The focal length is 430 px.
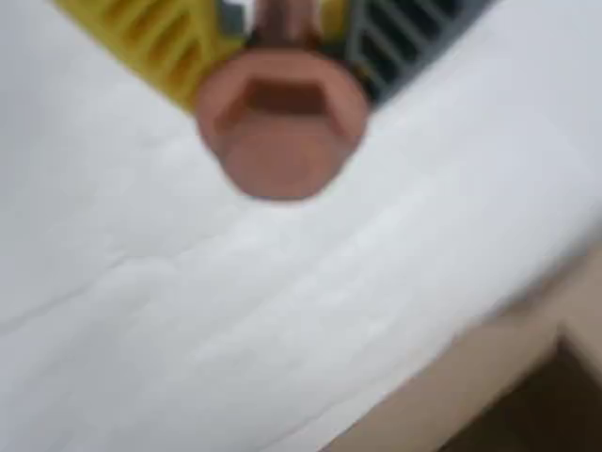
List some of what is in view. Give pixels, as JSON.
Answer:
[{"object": "copper-coloured hex-head bolt", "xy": [281, 122]}]

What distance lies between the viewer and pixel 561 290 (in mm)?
240

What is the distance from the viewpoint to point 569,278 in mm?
239

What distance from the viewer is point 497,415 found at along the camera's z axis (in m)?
0.258

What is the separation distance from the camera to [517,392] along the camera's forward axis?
10.04 inches
